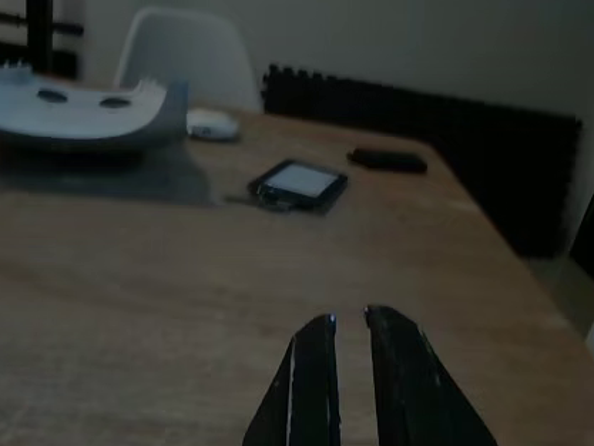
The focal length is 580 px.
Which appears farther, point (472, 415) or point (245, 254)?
point (245, 254)

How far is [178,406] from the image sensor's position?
26.2 centimetres

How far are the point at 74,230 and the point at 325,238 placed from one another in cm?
18.4

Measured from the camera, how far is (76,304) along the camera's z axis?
1.032 ft

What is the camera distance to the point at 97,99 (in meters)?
0.636

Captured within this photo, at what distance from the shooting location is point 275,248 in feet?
1.372

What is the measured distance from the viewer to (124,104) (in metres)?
0.636

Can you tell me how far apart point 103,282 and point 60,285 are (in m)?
0.023

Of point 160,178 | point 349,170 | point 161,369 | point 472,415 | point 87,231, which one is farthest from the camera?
point 349,170

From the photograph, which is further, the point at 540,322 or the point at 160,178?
the point at 160,178

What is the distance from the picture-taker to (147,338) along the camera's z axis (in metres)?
0.300

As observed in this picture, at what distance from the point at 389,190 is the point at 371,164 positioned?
66 mm

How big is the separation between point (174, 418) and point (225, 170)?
0.319m

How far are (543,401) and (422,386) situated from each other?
0.896ft

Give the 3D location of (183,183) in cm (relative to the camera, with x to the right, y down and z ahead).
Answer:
(-9.9, -3.5, 49.5)

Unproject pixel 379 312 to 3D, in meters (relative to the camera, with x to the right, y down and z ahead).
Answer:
(0.015, 0.016, 0.104)

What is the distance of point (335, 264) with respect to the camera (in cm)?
41.4

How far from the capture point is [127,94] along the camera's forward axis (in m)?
0.659

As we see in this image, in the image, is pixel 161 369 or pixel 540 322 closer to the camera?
pixel 161 369

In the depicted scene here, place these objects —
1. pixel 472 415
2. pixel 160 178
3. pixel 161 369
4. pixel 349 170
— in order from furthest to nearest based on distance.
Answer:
pixel 349 170, pixel 160 178, pixel 161 369, pixel 472 415

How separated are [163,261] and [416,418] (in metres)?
0.312

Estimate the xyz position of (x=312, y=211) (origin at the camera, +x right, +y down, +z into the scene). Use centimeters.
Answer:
(1.4, -1.0, 49.3)

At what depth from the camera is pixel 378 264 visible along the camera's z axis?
0.427 meters
